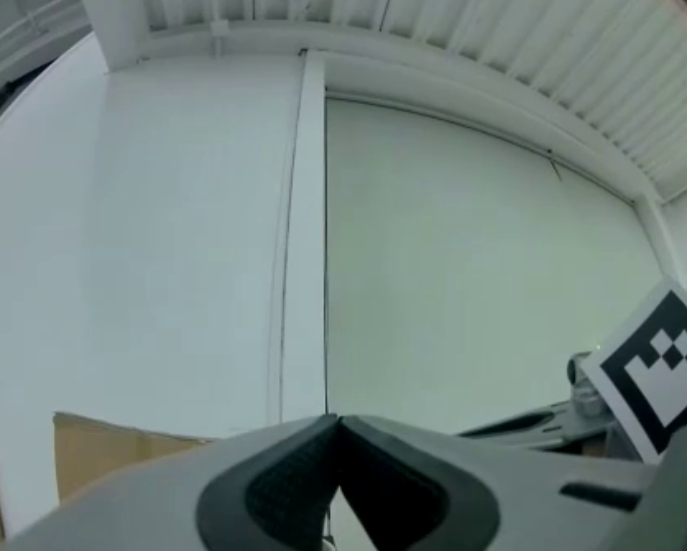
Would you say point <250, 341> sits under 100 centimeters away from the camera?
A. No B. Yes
B
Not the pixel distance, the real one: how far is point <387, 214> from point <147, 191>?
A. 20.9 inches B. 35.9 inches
B
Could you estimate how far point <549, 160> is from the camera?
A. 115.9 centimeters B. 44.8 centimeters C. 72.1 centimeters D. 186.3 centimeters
D
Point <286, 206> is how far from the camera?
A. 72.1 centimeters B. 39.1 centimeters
A
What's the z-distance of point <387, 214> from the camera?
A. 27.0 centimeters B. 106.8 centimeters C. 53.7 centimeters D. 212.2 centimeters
B
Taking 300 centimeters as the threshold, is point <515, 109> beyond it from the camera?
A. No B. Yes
A
